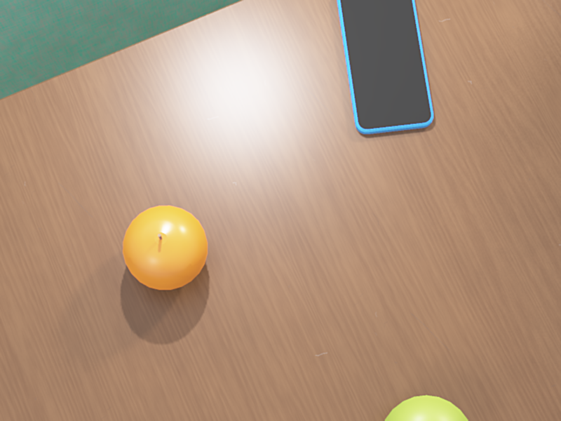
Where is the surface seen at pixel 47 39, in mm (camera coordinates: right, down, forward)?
(-264, -194, 1180)

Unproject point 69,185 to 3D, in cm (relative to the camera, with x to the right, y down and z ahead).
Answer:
(-18.6, -2.2, 91.8)

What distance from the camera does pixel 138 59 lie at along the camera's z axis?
3.116ft

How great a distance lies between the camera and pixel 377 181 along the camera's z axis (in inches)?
36.12

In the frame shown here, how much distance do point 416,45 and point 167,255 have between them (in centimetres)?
30.2

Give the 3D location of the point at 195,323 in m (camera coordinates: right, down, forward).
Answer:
(-0.072, 0.096, 0.885)

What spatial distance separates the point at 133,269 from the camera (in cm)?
85.1

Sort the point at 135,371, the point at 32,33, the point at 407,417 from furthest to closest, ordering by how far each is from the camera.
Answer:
the point at 32,33 → the point at 135,371 → the point at 407,417

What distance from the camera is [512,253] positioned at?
899mm

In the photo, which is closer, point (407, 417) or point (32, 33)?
point (407, 417)

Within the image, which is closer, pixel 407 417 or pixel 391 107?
pixel 407 417

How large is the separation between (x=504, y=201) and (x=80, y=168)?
37.5 centimetres

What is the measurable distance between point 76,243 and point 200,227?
0.119 metres

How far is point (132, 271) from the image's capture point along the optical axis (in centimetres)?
85.6

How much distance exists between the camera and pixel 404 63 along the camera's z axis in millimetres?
938

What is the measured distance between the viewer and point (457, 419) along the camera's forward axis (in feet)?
2.640

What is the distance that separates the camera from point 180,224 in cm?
84.6

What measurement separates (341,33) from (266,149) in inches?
5.14

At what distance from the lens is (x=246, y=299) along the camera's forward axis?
890 mm

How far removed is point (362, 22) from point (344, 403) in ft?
1.126

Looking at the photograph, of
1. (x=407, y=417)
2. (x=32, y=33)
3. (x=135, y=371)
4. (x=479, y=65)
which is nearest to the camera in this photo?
(x=407, y=417)

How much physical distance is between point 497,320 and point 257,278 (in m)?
0.207

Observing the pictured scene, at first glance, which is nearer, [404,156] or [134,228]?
[134,228]
